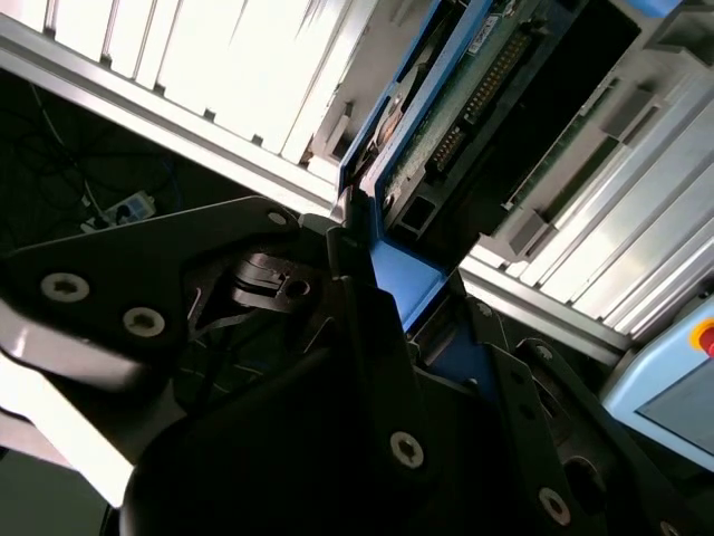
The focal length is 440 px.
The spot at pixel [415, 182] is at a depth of 123 mm.
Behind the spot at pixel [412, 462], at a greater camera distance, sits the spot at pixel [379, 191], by 87 mm.
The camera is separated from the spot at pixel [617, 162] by 349 mm.
